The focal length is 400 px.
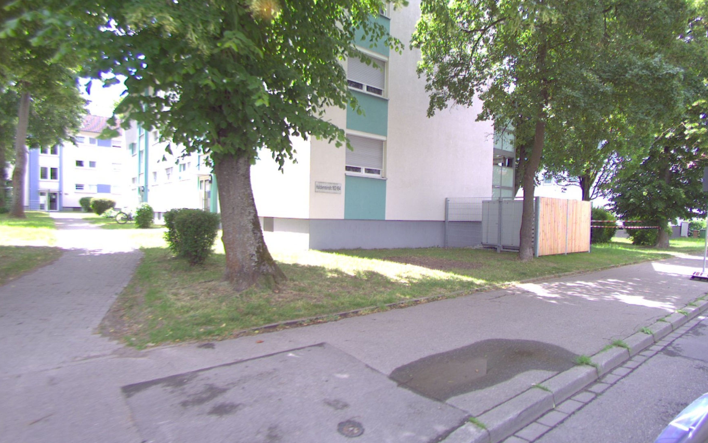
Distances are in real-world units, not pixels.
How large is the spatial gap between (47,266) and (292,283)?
5.49 m

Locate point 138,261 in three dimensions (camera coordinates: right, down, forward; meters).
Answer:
(-5.04, 0.91, 9.50)

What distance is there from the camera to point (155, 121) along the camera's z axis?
5.12 m

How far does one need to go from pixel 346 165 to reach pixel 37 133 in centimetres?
2807

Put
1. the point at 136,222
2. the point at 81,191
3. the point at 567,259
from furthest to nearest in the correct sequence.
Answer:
the point at 81,191 > the point at 136,222 > the point at 567,259

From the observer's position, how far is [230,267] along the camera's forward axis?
636cm

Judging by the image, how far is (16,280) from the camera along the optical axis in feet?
22.7

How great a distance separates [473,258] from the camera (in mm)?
11614

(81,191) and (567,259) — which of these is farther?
(81,191)

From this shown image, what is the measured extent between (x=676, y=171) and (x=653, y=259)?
9.95 meters

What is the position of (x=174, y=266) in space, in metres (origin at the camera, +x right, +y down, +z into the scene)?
(-3.69, 0.89, 8.34)

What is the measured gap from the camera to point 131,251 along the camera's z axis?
429 inches

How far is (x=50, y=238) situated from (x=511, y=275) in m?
13.4

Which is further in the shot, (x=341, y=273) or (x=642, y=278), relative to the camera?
(x=642, y=278)

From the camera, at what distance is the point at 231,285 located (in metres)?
6.26

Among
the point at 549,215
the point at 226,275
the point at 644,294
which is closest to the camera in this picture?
the point at 226,275

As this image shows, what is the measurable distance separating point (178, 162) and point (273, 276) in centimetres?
299

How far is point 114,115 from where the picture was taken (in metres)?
5.21

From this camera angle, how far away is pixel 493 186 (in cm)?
1783

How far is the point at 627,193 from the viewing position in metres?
22.0

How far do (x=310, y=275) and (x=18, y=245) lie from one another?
8537 mm

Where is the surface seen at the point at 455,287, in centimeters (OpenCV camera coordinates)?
(192, 119, 755)

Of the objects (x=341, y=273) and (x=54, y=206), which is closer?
(x=341, y=273)
